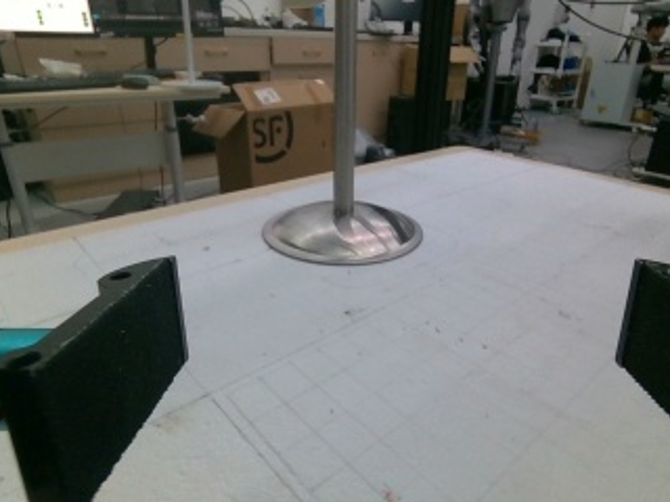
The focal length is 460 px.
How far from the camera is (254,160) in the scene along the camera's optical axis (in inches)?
77.42

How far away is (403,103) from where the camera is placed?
329.7 cm

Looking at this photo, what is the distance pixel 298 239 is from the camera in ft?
1.316

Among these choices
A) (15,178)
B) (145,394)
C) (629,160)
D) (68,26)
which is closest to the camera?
(145,394)

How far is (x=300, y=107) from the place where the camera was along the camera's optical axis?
2.031 metres

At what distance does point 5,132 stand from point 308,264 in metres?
1.818

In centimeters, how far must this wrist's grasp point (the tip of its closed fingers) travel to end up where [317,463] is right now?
11.9

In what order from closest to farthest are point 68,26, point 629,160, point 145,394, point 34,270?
1. point 145,394
2. point 34,270
3. point 68,26
4. point 629,160

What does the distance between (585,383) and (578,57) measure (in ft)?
19.674

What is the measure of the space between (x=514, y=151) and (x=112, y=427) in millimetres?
3933

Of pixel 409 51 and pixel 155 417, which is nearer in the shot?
pixel 155 417

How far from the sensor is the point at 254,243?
40.4 cm

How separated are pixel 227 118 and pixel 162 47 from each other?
0.690 metres

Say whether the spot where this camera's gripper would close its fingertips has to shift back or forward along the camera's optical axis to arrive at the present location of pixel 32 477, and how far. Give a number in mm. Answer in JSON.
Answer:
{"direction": "back", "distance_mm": 54}

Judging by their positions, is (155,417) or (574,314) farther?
(574,314)

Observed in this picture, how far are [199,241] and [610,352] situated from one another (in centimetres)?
32.7

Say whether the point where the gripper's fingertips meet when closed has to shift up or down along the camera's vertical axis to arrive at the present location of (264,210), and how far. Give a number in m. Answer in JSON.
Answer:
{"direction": "up", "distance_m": 0.051}

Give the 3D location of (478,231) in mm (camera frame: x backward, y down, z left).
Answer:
(-440, -20, -141)

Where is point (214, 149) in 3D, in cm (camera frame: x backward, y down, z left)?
(-287.6, -63.5, 74.8)

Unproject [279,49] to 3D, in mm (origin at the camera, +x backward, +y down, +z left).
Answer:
(-2869, -1271, 346)

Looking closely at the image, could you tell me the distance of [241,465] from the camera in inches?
7.63

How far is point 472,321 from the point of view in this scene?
0.296 m

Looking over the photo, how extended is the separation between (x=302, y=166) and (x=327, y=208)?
68.69 inches

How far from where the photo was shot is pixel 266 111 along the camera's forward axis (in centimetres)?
192.1

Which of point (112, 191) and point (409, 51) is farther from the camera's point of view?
point (409, 51)

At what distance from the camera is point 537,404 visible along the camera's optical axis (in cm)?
22.6

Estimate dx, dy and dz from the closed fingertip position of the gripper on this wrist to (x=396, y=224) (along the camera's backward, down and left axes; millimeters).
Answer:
(-321, -33, -45)
